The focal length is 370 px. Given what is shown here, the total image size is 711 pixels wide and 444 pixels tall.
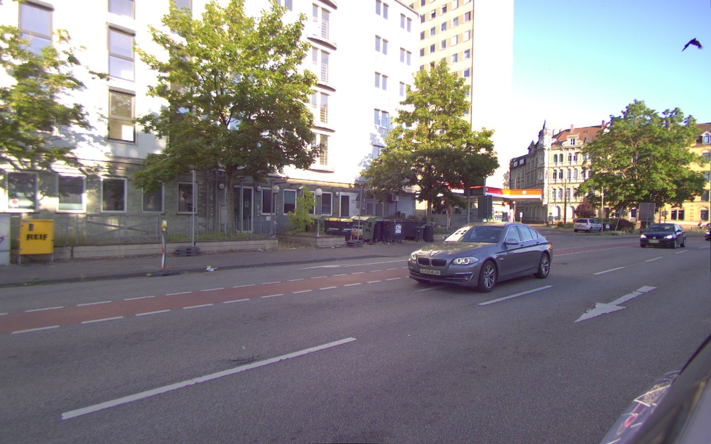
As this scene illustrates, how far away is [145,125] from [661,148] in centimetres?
5310

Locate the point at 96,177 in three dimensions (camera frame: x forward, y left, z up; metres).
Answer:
(16.44, 11.39, 1.72)

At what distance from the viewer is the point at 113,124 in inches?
764

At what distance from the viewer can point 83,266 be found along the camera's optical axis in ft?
34.6

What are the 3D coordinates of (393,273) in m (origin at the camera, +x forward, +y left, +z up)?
(10.10, -1.17, -1.48)

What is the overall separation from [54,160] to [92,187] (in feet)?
11.5

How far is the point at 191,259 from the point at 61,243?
13.0ft

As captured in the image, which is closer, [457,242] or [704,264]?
[457,242]

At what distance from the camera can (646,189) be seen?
146 feet

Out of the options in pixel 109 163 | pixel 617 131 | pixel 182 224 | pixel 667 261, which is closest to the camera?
pixel 667 261

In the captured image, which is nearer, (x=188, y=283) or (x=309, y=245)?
(x=188, y=283)

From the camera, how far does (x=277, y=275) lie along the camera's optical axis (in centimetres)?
980

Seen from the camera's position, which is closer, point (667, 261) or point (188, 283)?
point (188, 283)

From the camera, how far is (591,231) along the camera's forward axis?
3934 cm

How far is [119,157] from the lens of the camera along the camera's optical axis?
55.9 ft

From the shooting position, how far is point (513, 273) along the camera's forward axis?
335 inches

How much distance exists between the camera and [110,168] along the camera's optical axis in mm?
16286

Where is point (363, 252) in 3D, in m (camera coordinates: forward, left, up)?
(16.10, -0.58, -1.45)

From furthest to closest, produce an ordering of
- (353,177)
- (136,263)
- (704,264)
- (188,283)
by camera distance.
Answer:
(353,177) → (704,264) → (136,263) → (188,283)

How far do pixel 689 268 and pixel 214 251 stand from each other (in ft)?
52.4

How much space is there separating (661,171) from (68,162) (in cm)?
5612

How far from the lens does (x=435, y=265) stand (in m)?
7.85

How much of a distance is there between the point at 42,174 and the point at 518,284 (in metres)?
18.2
